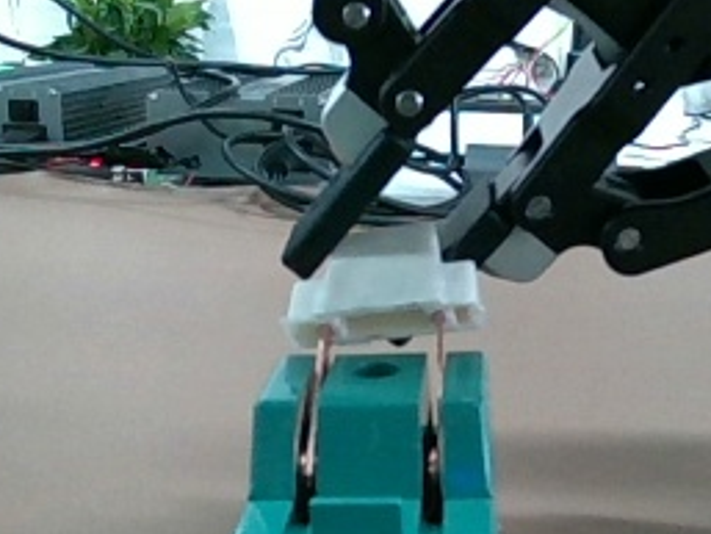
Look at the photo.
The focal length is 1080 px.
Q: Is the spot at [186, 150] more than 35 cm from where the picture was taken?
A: Yes
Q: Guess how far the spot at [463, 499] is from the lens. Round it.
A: Looks like 18 cm.
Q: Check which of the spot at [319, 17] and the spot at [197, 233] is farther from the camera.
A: The spot at [197, 233] is the farther one.
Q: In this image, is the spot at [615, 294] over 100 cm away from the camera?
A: No
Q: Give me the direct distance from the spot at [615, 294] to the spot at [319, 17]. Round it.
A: They're about 26 cm apart.
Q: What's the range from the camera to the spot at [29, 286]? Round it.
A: That's 44 cm.
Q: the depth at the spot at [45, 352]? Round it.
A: 36 cm.
